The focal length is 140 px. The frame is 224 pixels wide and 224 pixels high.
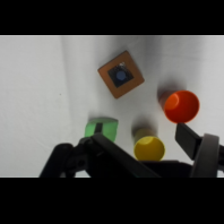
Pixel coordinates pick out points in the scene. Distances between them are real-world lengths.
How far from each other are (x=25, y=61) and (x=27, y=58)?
0.012 m

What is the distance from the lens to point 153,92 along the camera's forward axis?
390mm

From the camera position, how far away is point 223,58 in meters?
0.358

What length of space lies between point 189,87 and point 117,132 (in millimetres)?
247

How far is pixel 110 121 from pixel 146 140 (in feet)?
0.430

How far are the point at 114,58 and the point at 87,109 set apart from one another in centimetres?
16.7

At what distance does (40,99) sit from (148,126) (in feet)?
1.109

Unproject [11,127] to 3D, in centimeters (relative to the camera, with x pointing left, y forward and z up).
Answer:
(32.1, 44.1, -4.9)

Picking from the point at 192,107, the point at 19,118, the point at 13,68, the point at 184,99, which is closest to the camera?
the point at 192,107

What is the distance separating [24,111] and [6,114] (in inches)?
2.42

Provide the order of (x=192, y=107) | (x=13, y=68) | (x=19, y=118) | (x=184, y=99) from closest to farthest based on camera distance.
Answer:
(x=192, y=107) → (x=184, y=99) → (x=13, y=68) → (x=19, y=118)

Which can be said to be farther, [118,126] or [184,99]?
[118,126]

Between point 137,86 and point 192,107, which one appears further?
point 137,86

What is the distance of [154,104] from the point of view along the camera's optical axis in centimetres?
40.0

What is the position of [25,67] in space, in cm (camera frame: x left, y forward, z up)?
(24.7, 38.8, 12.8)

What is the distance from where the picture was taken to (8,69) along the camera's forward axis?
0.392 meters

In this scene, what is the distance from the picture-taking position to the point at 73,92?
40.1 cm

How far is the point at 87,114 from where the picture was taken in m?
0.418

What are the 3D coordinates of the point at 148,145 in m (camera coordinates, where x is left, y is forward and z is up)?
(-0.113, 0.423, -0.103)

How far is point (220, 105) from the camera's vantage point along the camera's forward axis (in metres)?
0.391

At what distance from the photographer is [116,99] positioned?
1.204ft

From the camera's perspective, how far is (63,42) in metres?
0.365

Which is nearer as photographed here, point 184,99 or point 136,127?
point 184,99
